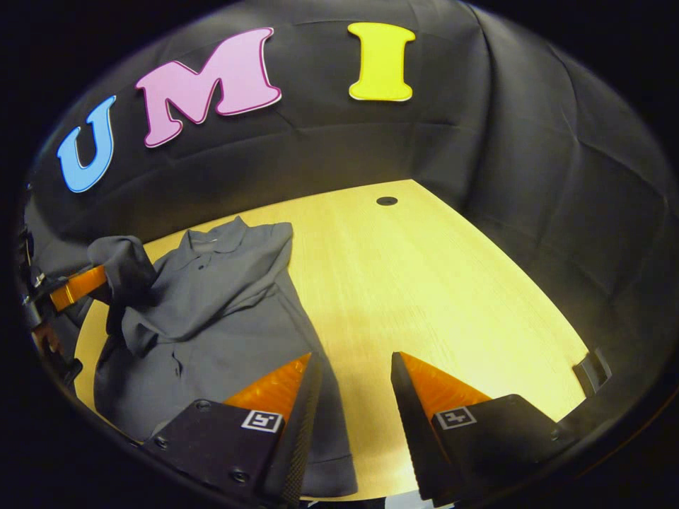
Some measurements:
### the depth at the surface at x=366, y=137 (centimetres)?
50.6 cm

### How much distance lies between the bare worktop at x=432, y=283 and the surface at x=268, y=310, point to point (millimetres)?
245 mm

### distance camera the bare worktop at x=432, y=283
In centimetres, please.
31.2 cm

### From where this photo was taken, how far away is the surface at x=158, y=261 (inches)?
18.3 in

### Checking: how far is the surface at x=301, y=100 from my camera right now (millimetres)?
394 mm

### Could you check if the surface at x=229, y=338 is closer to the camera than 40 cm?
yes

